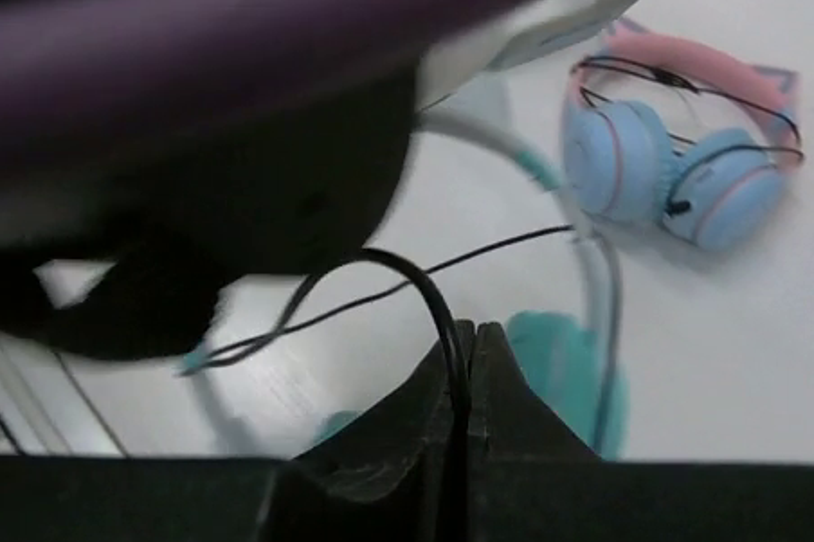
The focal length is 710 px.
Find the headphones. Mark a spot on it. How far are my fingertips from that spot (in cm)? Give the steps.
Where the fingertips would meet: at (474, 338), depth: about 14.9 cm
Headphones: at (712, 189), depth: about 44.3 cm
Forward = object depth - fingertip depth = 44.3 - 14.9 = 29.4 cm
Right of the fingertips: about 13.8 cm
Down from the fingertips: about -5.5 cm
Straight-line distance = sqrt(forward^2 + right^2 + down^2) = sqrt(29.4^2 + 13.8^2 + (-5.5)^2) = 32.9 cm
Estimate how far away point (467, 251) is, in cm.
48.0
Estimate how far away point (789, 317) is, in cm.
47.8
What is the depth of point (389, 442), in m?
0.082
